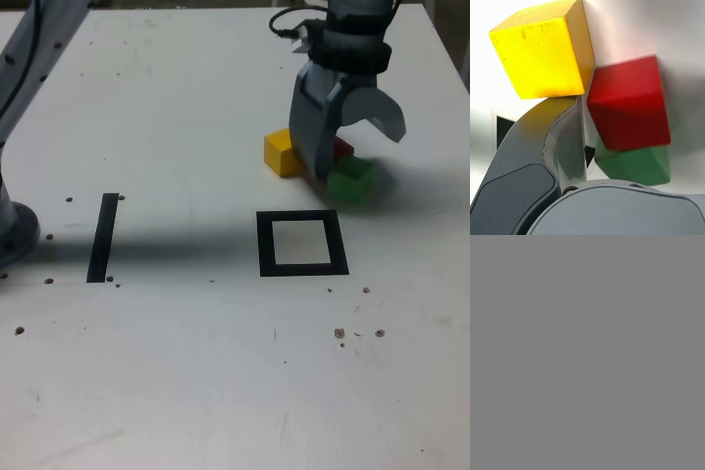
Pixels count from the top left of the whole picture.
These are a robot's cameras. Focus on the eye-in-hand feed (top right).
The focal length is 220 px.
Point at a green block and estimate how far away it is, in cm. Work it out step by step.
Pixel: (639, 162)
Edges: (594, 157), (669, 166)
Apparent size = √((669 - 594)² + (166 - 157)²) = 76 px
True size ≈ 5.1 cm
Depth = focal length × true size / apparent size = 220 × 5.1 / 76 = 14.8 cm
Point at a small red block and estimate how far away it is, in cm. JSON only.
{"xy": [630, 103], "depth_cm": 11.4}
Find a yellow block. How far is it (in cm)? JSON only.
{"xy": [542, 47], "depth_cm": 10.0}
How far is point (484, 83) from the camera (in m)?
0.178
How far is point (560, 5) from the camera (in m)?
0.109
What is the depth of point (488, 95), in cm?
18.6
